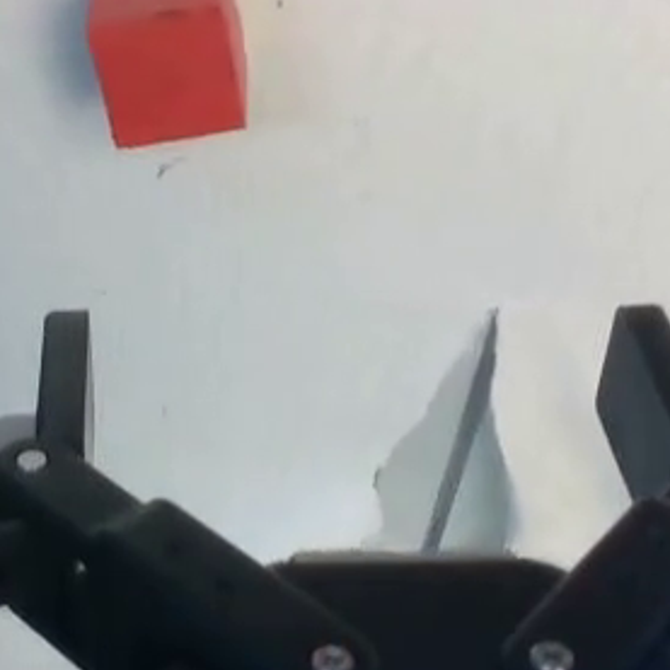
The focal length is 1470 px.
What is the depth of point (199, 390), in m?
0.679
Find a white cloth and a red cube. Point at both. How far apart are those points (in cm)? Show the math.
White cloth: pixel (651, 158), depth ≈ 58.7 cm
Red cube: pixel (168, 44), depth ≈ 51.0 cm
Gap in the image plane ≈ 19.2 cm
Depth gap = 58.7 − 51.0 = 7.7 cm
Distance = √(gap in the image plane² + depth gap²) = √(19.2² + 7.7²) = 20.7 cm
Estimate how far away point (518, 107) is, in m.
0.575
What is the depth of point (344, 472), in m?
0.708
